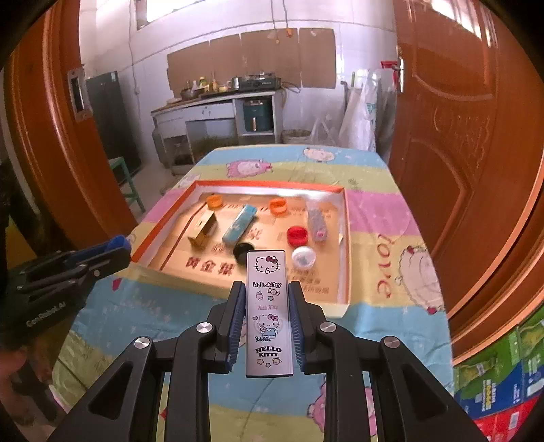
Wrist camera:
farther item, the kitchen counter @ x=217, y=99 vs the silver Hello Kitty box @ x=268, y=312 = the kitchen counter
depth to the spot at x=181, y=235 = 0.33 metres
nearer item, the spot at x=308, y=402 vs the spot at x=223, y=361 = the spot at x=223, y=361
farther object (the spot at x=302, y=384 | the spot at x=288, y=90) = the spot at x=288, y=90
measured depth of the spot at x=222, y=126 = 1.86 metres
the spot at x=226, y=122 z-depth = 1.81 metres
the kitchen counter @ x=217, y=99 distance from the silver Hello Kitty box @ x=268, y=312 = 1.77 metres
